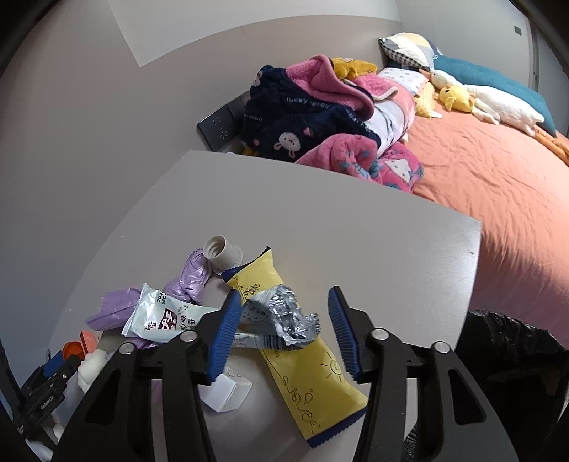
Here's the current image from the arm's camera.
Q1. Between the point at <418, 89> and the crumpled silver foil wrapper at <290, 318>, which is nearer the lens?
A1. the crumpled silver foil wrapper at <290, 318>

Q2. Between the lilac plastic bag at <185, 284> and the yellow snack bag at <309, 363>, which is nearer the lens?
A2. the yellow snack bag

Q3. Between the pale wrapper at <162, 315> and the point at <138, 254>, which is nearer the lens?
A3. the pale wrapper at <162, 315>

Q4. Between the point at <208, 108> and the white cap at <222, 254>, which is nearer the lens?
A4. the white cap at <222, 254>

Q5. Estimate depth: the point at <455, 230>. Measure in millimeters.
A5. 150 mm

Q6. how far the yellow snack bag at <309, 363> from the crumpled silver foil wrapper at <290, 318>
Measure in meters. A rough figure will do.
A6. 0.04 m

